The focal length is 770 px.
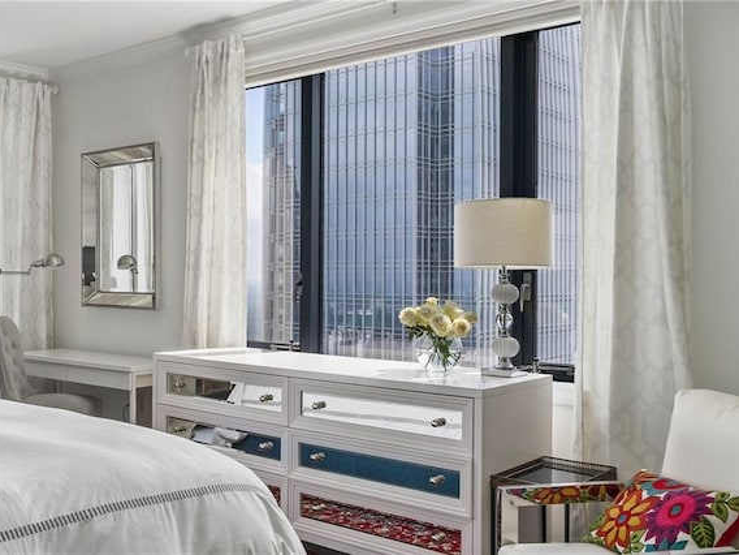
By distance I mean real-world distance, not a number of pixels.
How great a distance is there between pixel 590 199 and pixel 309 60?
176 centimetres

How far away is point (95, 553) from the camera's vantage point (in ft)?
5.10

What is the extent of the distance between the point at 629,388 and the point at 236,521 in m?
1.60

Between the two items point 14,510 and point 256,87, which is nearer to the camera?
point 14,510

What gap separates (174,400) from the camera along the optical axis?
146 inches

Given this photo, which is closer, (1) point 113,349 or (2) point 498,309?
(2) point 498,309

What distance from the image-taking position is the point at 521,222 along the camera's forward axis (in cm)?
279

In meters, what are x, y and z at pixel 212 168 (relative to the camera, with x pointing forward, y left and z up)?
(4.23, 0.87, 0.60)

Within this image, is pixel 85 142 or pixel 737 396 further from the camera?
pixel 85 142

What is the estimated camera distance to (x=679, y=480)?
7.34ft

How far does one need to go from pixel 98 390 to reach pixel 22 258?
3.38ft

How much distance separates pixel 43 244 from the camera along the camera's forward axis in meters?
5.27

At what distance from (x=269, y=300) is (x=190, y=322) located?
0.46m

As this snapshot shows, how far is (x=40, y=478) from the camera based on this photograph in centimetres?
163

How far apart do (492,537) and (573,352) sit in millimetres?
933

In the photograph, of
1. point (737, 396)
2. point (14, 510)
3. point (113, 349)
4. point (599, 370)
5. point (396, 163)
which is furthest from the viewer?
point (113, 349)

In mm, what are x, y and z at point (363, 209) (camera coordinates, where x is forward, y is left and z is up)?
(3992, 30, 356)

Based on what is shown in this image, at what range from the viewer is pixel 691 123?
2.76m

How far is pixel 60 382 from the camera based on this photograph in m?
5.14

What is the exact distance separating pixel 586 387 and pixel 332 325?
1.58m

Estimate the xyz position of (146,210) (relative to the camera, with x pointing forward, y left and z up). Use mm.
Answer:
(4737, 1379, 414)

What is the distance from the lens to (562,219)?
328cm

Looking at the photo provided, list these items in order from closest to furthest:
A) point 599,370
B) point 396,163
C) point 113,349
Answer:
1. point 599,370
2. point 396,163
3. point 113,349
